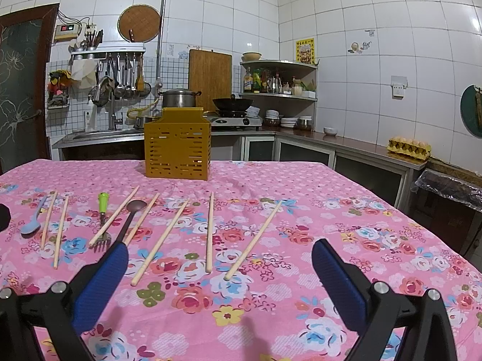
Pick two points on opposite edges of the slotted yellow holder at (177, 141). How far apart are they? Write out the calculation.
Actual size ≈ 15.3 cm
Edge pixels: (144, 143), (210, 143)
Size in pixels = 210 − 144 = 66 px
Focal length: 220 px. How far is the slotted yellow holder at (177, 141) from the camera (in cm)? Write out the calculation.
Distance = focal length × actual size ÷ size in pixels = 220 × 15.3 ÷ 66 = 51.0 cm
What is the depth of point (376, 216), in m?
0.323
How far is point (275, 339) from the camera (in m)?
0.134
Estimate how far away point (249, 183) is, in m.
0.485
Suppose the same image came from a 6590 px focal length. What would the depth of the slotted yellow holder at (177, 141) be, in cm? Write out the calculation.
Distance = focal length × actual size ÷ size in pixels = 6590 × 15.3 ÷ 66 = 1527.7 cm
